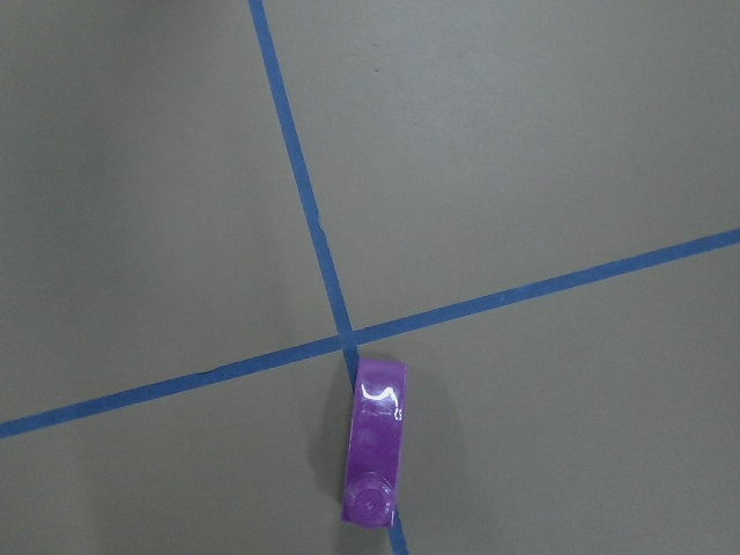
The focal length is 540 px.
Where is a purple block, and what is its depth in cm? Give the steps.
Pixel: (376, 434)
Opposite edges: (367, 526), (383, 361)
Span in pixels = sqrt((383 - 367)^2 + (526 - 361)^2) = 166 px
Actual span ≈ 9.6 cm
Depth = focal length * actual span / span in pixels = 540 * 9.6 / 166 = 31.2 cm
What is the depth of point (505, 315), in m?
0.366
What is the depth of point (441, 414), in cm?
35.5
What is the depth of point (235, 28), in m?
0.403
